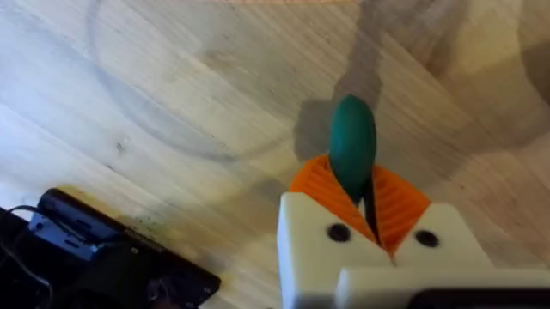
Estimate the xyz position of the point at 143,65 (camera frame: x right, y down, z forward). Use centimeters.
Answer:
(-9.1, -6.5, 22.0)

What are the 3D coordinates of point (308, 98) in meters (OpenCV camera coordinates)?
(0.026, -0.042, 0.220)

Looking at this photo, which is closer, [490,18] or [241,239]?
[490,18]

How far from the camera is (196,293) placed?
1.142ft

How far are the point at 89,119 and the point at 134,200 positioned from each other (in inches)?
3.37

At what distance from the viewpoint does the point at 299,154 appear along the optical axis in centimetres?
24.7

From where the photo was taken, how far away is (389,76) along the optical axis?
0.677 ft

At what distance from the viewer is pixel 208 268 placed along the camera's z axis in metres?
0.340

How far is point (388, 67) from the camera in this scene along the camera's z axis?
20.3 cm

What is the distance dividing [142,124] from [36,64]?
0.084m

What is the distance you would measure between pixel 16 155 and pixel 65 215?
0.068 meters

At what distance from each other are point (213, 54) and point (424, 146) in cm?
16.5

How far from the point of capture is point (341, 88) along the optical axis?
21.4cm

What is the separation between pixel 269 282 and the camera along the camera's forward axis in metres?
0.342

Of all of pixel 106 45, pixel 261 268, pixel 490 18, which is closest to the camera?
pixel 490 18

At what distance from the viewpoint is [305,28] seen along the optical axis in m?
0.196
